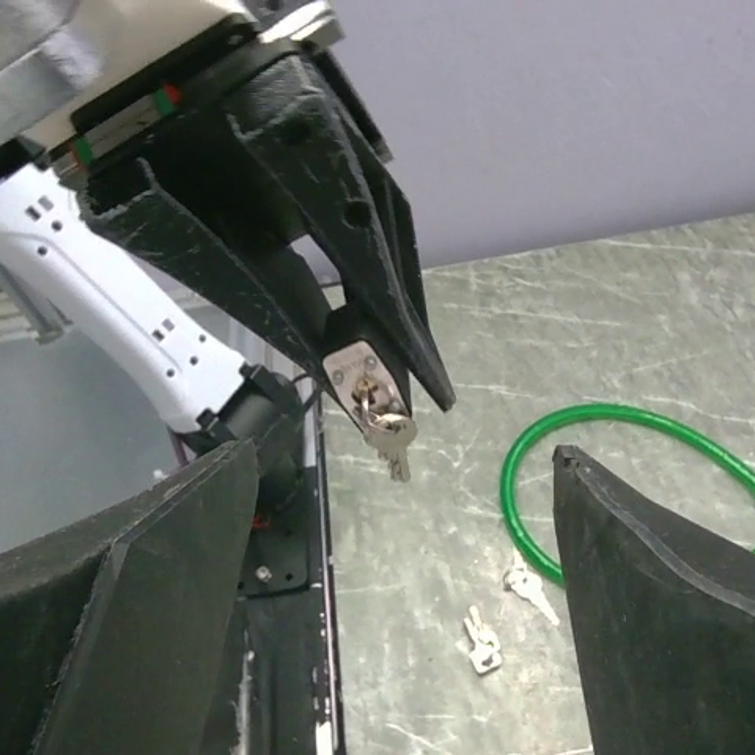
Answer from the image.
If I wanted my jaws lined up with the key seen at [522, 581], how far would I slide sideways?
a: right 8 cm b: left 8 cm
a: right 8 cm
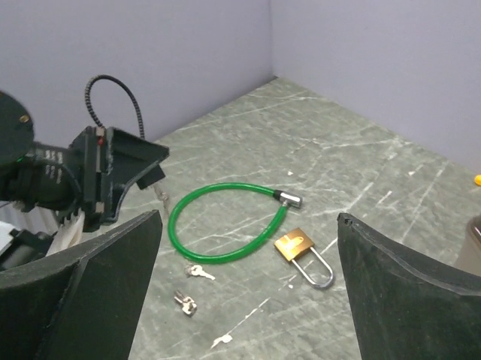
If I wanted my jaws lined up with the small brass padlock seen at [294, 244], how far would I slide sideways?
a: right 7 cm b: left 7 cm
a: right 7 cm
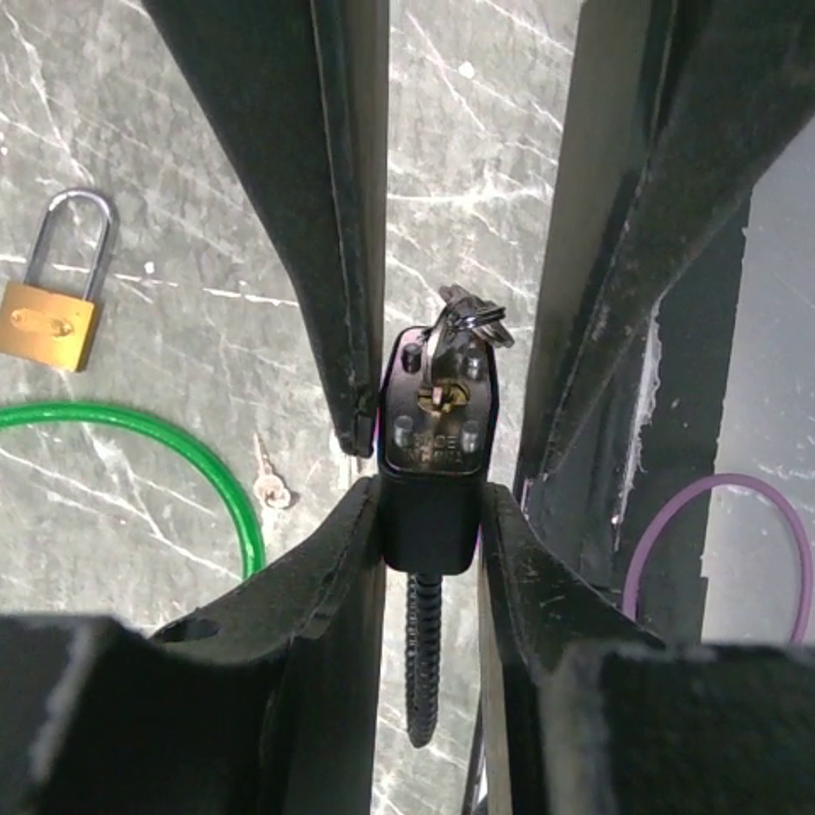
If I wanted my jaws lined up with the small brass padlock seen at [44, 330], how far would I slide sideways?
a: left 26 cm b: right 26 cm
a: left 26 cm
